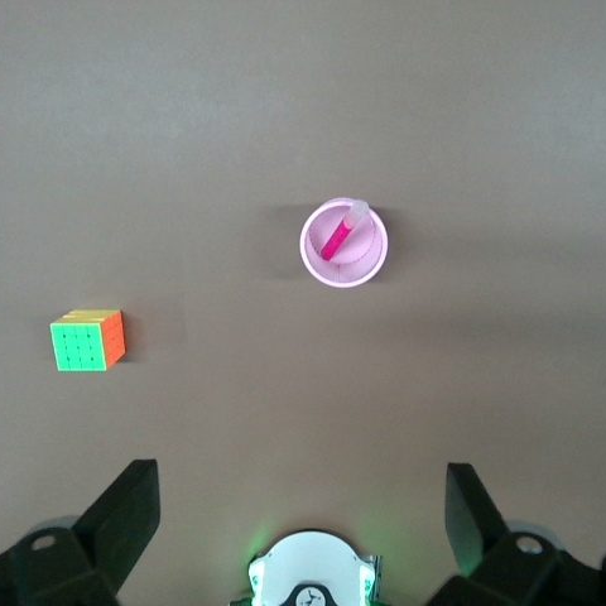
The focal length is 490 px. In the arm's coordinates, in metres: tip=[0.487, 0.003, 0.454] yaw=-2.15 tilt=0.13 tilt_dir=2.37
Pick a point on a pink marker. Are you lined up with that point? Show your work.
Pink marker: at (359, 208)
Going straight down, the gripper lands at: (333, 280)
Error right in the picture: about 0.030 m
Error up in the picture: about 0.089 m
Picture right, in the arm's axes = (cos(yaw), sin(yaw)) = (cos(-2.15), sin(-2.15)) = (-0.547, -0.837)
Picture up, in the arm's axes = (-sin(yaw), cos(yaw)) = (0.837, -0.547)
Move = error right * picture right + error up * picture up = 0.030 * (-0.547, -0.837) + 0.089 * (0.837, -0.547) = (0.058, -0.074) m
Goal = tip + move = (0.487, 0.003) + (0.058, -0.074) = (0.545, -0.071) m
Distance to move = sqrt(0.058^2 + (-0.074)^2) = 0.094 m
Lined up (within 0.02 m)? 0.094 >= 0.02, so no
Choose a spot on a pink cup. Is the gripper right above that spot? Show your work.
Pink cup: at (345, 270)
Going straight down, the gripper lands at: (333, 280)
Error right in the picture: about 0.015 m
Error up in the picture: about 0.018 m
Picture right, in the arm's axes = (cos(yaw), sin(yaw)) = (cos(-2.15), sin(-2.15)) = (-0.547, -0.837)
Picture up, in the arm's axes = (-sin(yaw), cos(yaw)) = (0.837, -0.547)
Move = error right * picture right + error up * picture up = 0.015 * (-0.547, -0.837) + 0.018 * (0.837, -0.547) = (0.007, -0.022) m
Goal = tip + move = (0.487, 0.003) + (0.007, -0.022) = (0.494, -0.019) m
Distance to move = sqrt(0.007^2 + (-0.022)^2) = 0.023 m
Lined up (within 0.02 m)? 0.023 >= 0.02, so no
